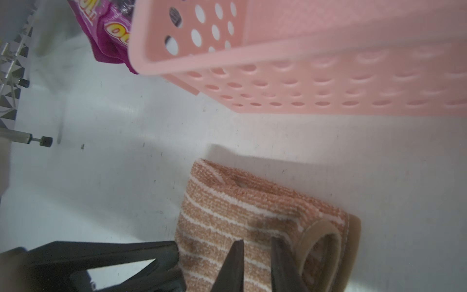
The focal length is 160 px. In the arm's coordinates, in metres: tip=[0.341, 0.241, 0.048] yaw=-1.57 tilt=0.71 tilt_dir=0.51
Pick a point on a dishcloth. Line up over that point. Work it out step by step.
Dishcloth: pixel (236, 206)
Spot straight below the gripper: (253, 237)
Error right in the image: about -0.012 m
Error up in the image: about 0.017 m
Image right, in the arm's axes = (cos(yaw), sin(yaw)) = (cos(-1.57), sin(-1.57)) = (0.001, -1.000)
Image up, in the arm's axes = (-sin(yaw), cos(yaw)) = (1.000, 0.001)
Move = error right * image right + error up * image up = -0.012 * (0.001, -1.000) + 0.017 * (1.000, 0.001) = (0.017, 0.012) m
Goal = tip + move = (0.341, 0.241) + (0.017, 0.012) = (0.358, 0.253) m
Distance to move = sqrt(0.017^2 + 0.012^2) = 0.021 m
Lined up before the move (within 0.02 m)? 0.021 >= 0.02, so no
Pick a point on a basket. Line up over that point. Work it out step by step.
Basket: pixel (334, 57)
Spot straight below the gripper: (253, 237)
Error right in the image: about 0.045 m
Error up in the image: about 0.076 m
Image right, in the arm's axes = (cos(yaw), sin(yaw)) = (cos(-1.57), sin(-1.57)) = (0.001, -1.000)
Image up, in the arm's axes = (-sin(yaw), cos(yaw)) = (1.000, 0.001)
Move = error right * image right + error up * image up = 0.045 * (0.001, -1.000) + 0.076 * (1.000, 0.001) = (0.076, -0.045) m
Goal = tip + move = (0.341, 0.241) + (0.076, -0.045) = (0.417, 0.196) m
Distance to move = sqrt(0.076^2 + (-0.045)^2) = 0.088 m
Lined up before the move (within 0.02 m)? 0.088 >= 0.02, so no
